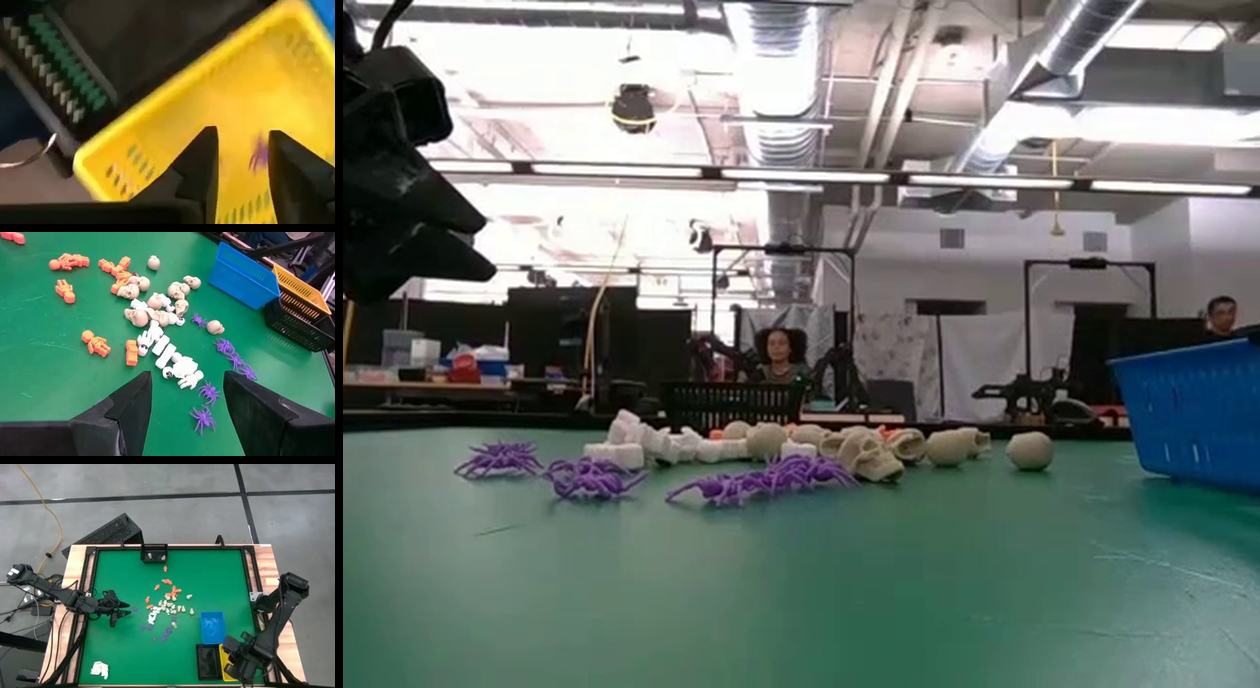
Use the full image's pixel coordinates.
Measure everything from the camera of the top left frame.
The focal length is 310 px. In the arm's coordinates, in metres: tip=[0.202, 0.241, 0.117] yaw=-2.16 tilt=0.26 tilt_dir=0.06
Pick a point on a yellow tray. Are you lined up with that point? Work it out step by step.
Yellow tray: at (288, 81)
Spot straight below the gripper: (252, 95)
Gap right in the image ≈ 0.024 m
Gap up in the image ≈ 0.010 m
Image right, in the arm's axes = (cos(yaw), sin(yaw)) = (cos(-2.16), sin(-2.16)) = (-0.556, -0.831)
Image up, in the arm's axes = (-sin(yaw), cos(yaw)) = (0.831, -0.556)
Move = gap right × image right + gap up × image up = 0.024 × (-0.556, -0.831) + 0.010 × (0.831, -0.556) = (-0.005, -0.026) m
New position = tip + move = (0.202, 0.241) + (-0.005, -0.026) = (0.197, 0.215) m
Length of the move = √((-0.005)² + (-0.026)²) = 0.026 m
Lined up (within 0.02 m)? 0.026 ≥ 0.02, so no
